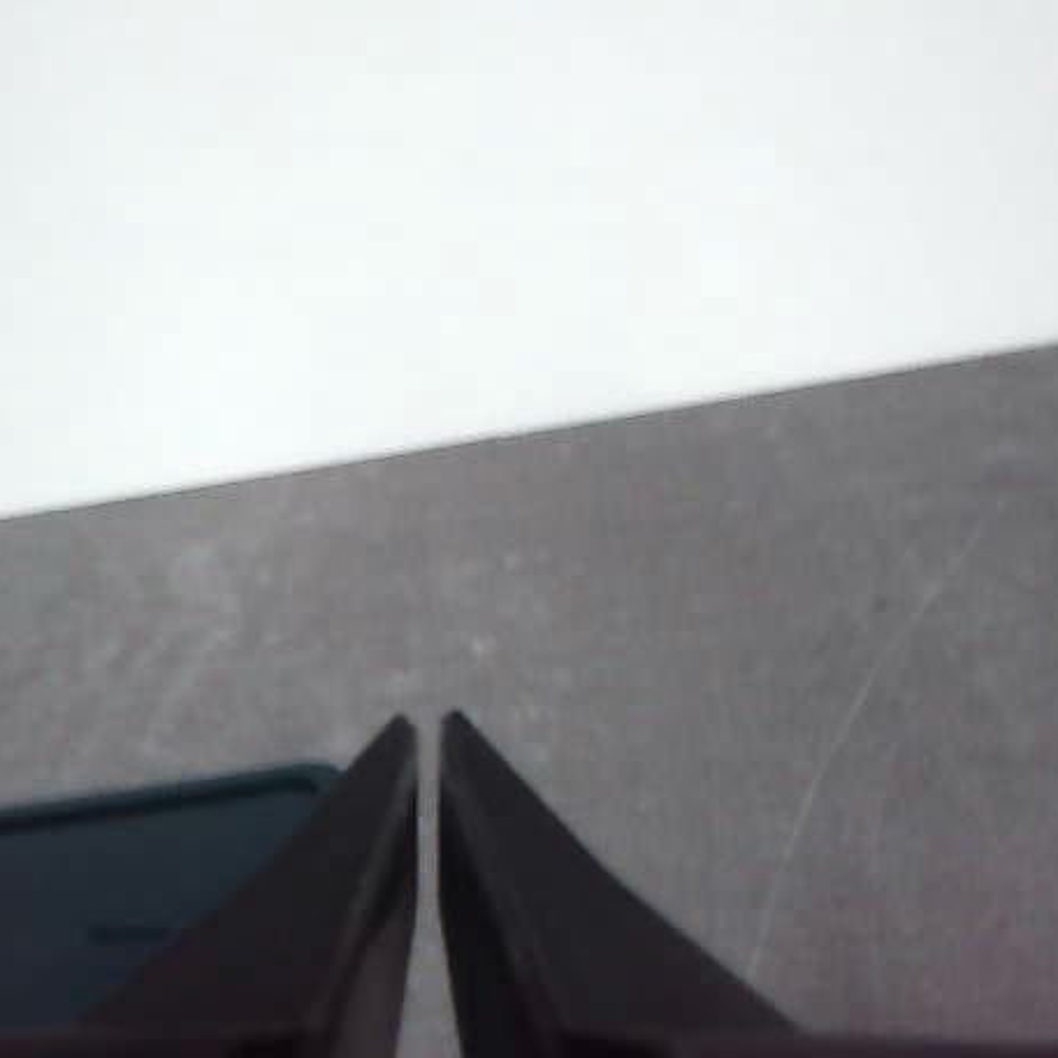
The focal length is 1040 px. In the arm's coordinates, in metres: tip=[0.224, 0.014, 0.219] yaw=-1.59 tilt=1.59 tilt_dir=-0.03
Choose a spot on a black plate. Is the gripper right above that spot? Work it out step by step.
Black plate: at (56, 908)
Spot straight below the gripper: below the picture
Error right in the picture: about -0.188 m
Error up in the picture: about 0.221 m
Picture right, in the arm's axes = (cos(yaw), sin(yaw)) = (cos(-1.59), sin(-1.59)) = (-0.019, -1.000)
Picture up, in the arm's axes = (-sin(yaw), cos(yaw)) = (1.000, -0.019)
Move = error right * picture right + error up * picture up = -0.188 * (-0.019, -1.000) + 0.221 * (1.000, -0.019) = (0.225, 0.184) m
New position = tip + move = (0.224, 0.014) + (0.225, 0.184) = (0.449, 0.198) m
Length of the move = sqrt(0.225^2 + 0.184^2) = 0.291 m
Lined up (within 0.02 m)? 0.291 >= 0.02, so no
